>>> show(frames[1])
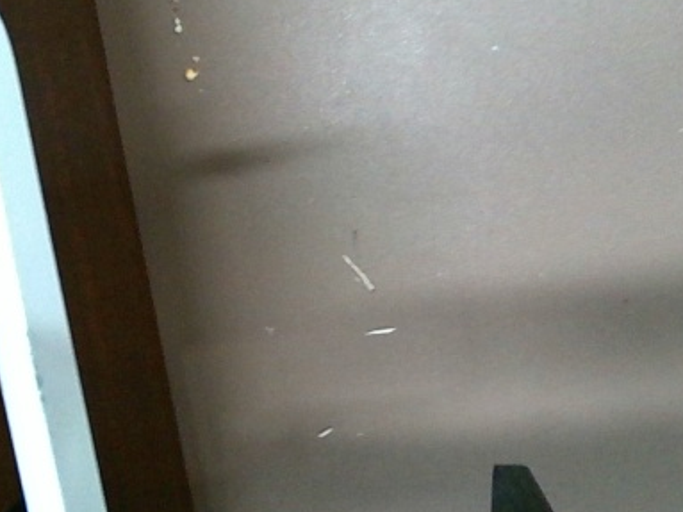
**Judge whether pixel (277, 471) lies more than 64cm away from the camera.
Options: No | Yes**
No

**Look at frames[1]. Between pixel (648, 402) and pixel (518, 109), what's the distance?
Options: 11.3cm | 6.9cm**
11.3cm

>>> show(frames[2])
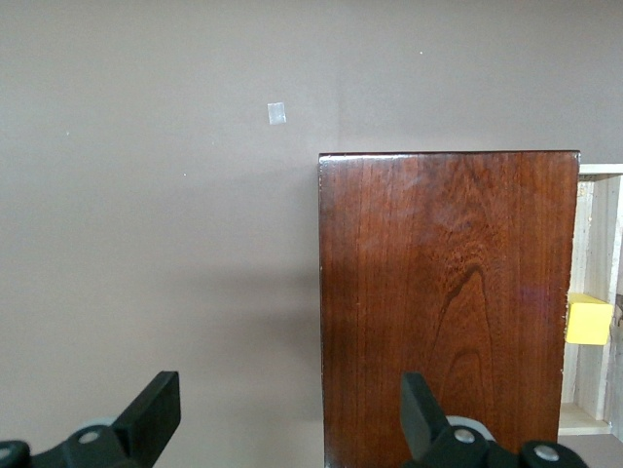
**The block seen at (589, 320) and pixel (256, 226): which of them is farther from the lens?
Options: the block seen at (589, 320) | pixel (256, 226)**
pixel (256, 226)

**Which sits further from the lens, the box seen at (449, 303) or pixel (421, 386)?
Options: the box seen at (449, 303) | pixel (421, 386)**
the box seen at (449, 303)

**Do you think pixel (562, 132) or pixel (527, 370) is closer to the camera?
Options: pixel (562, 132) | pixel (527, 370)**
pixel (527, 370)

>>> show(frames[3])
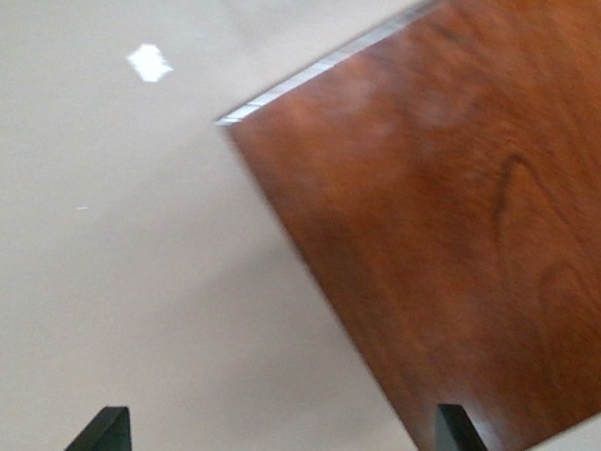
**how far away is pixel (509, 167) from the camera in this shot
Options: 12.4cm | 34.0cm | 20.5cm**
34.0cm

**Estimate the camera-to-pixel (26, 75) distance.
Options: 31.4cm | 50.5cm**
50.5cm

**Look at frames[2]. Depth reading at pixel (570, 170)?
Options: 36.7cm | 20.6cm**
36.7cm

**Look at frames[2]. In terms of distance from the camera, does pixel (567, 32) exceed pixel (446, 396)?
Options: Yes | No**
Yes

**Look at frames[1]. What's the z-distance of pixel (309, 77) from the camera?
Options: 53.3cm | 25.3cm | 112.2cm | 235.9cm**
25.3cm

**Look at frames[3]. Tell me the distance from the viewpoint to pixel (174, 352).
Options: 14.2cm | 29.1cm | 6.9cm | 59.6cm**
59.6cm

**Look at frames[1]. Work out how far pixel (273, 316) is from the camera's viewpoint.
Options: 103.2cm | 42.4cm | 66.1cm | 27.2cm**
27.2cm

